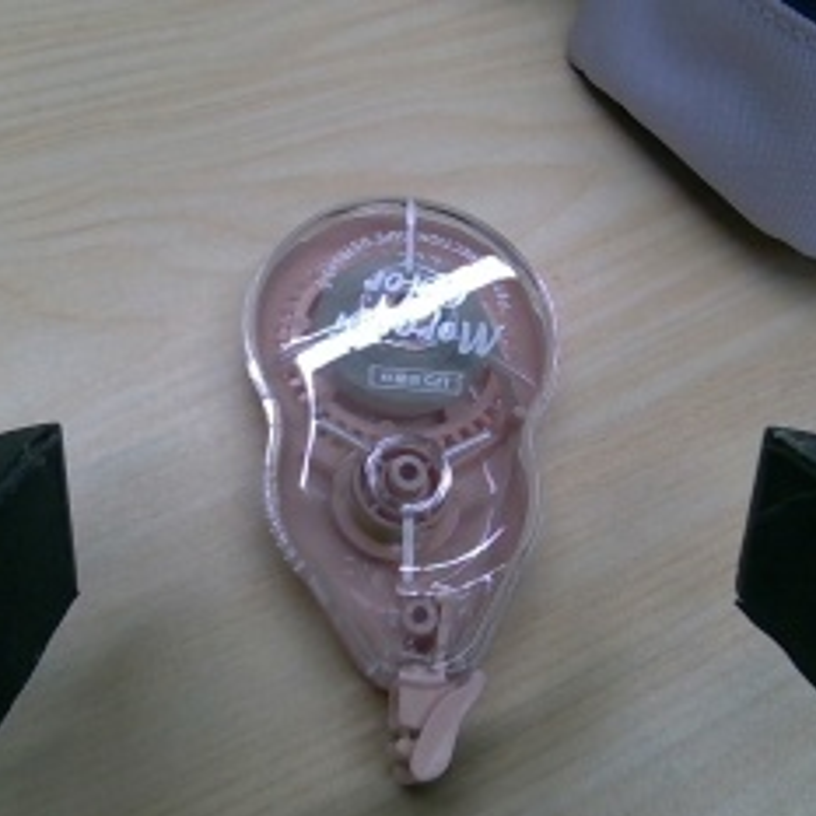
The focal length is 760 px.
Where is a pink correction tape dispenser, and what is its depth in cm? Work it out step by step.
Location: (397, 306)
Opposite edges: (267, 490), (534, 490)
Size in the image = 534 - 267 = 267 px
Actual size ~ 4.1 cm
Distance = focal length * actual size / size in the image = 760 * 4.1 / 267 = 11.7 cm
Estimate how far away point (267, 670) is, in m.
0.11
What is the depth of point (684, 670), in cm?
11.6
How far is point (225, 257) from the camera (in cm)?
14.5
